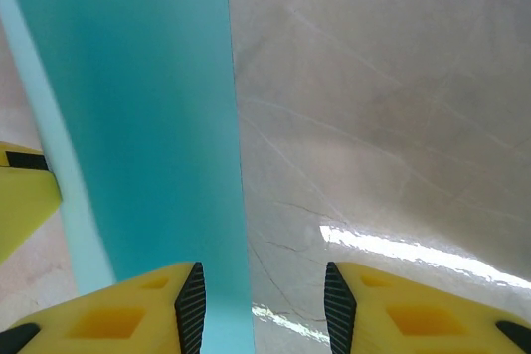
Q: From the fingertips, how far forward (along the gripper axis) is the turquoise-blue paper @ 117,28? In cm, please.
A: About 8.4 cm, forward only.
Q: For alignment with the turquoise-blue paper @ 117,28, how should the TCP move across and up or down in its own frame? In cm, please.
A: In the gripper's frame, pointing the fingers straight at the turquoise-blue paper @ 117,28 calls for a shift of 5.6 cm left and 4.3 cm up.
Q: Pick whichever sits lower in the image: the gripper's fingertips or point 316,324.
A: In the image, point 316,324 appears lower than the gripper's fingertips.
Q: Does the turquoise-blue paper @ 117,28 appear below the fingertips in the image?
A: No.
